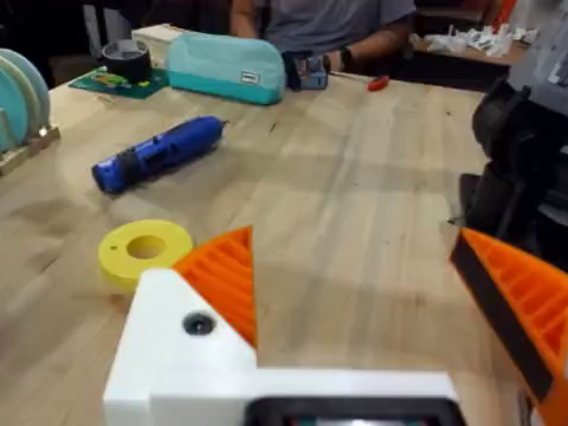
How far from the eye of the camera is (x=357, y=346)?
355 millimetres

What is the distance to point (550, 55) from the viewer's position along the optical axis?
364 mm

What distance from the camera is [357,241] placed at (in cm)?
46.7

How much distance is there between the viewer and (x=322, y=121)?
0.73 m

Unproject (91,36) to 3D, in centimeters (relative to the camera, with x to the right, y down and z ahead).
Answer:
(-116.0, -106.7, 253.5)

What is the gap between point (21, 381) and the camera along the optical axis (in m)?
0.30

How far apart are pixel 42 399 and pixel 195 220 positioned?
0.764 ft

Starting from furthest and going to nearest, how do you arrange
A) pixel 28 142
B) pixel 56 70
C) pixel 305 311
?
pixel 56 70, pixel 28 142, pixel 305 311

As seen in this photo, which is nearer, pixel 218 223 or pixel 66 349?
pixel 66 349

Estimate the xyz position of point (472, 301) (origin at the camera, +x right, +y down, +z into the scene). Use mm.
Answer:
(173, 81, 409)

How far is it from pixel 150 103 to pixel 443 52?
4.526 feet

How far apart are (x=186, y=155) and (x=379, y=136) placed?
0.31 metres

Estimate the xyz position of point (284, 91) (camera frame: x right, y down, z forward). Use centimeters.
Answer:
(0.0, -23.4, 83.6)

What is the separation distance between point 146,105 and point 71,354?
513mm

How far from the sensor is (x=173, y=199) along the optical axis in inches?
19.93

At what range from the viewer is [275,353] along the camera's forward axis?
0.34 metres

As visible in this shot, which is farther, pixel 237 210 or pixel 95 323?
pixel 237 210

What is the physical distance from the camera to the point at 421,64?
66.53 inches

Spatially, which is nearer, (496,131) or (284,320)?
(284,320)

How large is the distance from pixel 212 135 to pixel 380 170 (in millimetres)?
237

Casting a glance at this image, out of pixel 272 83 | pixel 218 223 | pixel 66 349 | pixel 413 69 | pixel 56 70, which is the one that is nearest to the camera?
pixel 66 349

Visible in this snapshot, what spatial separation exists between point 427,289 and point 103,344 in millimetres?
293

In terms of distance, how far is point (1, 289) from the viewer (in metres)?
0.37
